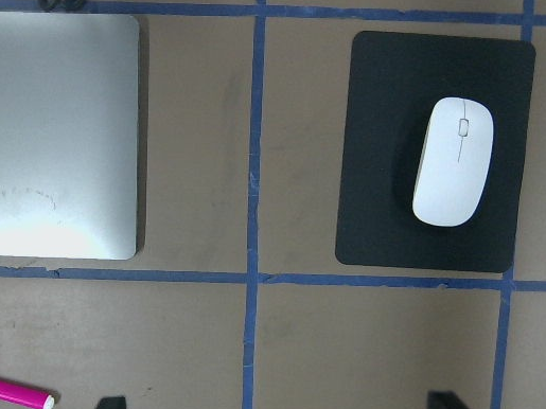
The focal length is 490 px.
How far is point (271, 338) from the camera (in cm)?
46.2
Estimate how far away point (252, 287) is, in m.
0.46
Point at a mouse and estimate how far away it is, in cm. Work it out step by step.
Location: (460, 131)
Endpoints: (440, 226), (468, 99)
Apparent size = √((468 - 440)² + (226 - 99)²) = 130 px
Actual size ≈ 11.2 cm
Distance from the camera = focal length × actual size / apparent size = 490 × 11.2 / 130 = 42.2 cm
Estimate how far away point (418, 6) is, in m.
0.43
